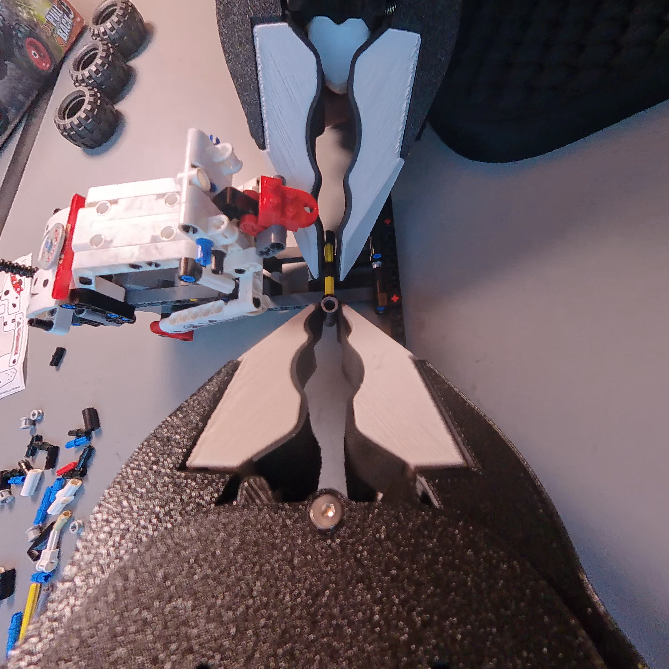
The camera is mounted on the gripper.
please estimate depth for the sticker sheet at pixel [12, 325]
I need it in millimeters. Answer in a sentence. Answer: The estimated depth of the sticker sheet at pixel [12, 325] from the camera is 251 mm.
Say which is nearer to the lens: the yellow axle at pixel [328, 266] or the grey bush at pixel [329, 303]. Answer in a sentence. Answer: When the yellow axle at pixel [328, 266] and the grey bush at pixel [329, 303] are compared by distance to the camera, the closer is the grey bush.
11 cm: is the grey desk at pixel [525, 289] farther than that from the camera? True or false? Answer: True.
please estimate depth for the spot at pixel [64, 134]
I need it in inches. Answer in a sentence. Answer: The range from the camera to the spot at pixel [64, 134] is 10 in.
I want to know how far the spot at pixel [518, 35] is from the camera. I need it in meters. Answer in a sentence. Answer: In camera coordinates, the spot at pixel [518, 35] has a depth of 0.16 m.
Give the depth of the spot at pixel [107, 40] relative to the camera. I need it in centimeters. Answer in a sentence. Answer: The z-distance from the camera to the spot at pixel [107, 40] is 29 cm.
